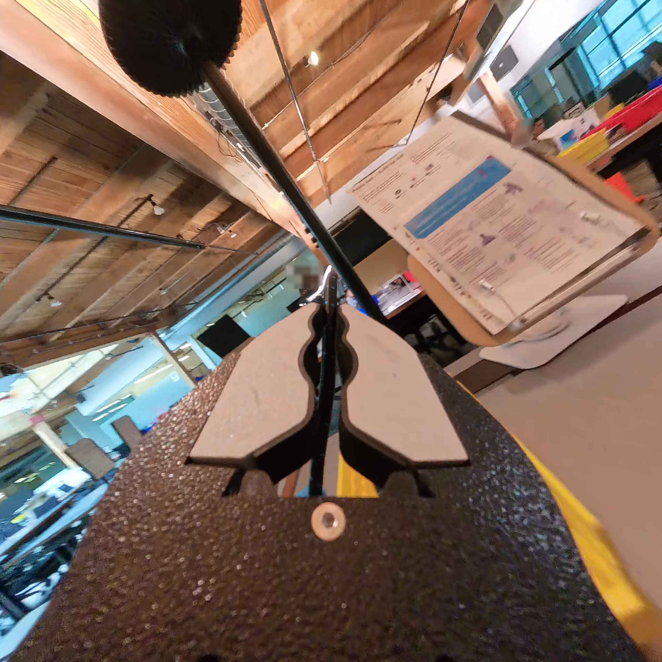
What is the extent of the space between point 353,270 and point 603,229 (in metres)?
0.571

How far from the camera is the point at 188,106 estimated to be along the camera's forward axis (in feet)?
7.404

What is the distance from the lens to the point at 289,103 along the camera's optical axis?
3.849 m

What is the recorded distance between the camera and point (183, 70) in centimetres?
86.0

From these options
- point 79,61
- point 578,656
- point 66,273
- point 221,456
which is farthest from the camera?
point 66,273

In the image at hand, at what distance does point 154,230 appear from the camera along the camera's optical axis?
435.3cm

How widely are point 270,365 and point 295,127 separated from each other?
4.874 meters

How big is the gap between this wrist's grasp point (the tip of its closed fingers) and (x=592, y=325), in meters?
0.574

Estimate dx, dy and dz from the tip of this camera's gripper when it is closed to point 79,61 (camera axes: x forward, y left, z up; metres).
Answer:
(1.353, 1.353, 1.441)

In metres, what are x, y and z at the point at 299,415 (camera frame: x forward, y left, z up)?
(0.073, 0.008, -0.022)

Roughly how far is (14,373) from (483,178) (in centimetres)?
558.9

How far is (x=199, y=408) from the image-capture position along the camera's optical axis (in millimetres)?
74

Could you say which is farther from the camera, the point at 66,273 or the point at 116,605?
the point at 66,273

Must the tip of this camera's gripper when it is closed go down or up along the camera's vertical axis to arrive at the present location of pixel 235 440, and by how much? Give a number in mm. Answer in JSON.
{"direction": "down", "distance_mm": 37}

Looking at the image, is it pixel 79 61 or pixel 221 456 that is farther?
pixel 79 61

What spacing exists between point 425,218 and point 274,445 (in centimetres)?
57.1

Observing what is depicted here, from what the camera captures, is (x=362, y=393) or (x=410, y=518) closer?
(x=410, y=518)

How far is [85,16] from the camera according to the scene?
55.96 inches

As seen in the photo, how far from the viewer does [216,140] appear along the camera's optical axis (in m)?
2.722

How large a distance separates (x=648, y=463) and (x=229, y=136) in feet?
11.985

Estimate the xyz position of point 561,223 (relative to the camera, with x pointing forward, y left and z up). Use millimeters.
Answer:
(471, -392, 183)

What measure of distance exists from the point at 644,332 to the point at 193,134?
3.249m

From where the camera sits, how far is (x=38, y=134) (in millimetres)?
2278

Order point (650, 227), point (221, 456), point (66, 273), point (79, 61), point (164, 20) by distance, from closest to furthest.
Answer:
point (221, 456)
point (650, 227)
point (164, 20)
point (79, 61)
point (66, 273)

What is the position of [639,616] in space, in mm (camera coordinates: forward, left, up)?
(172, -192, -177)

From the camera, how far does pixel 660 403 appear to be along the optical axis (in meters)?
0.315

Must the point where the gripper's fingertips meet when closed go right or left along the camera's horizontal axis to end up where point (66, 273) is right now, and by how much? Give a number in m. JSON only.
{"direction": "left", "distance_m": 3.817}
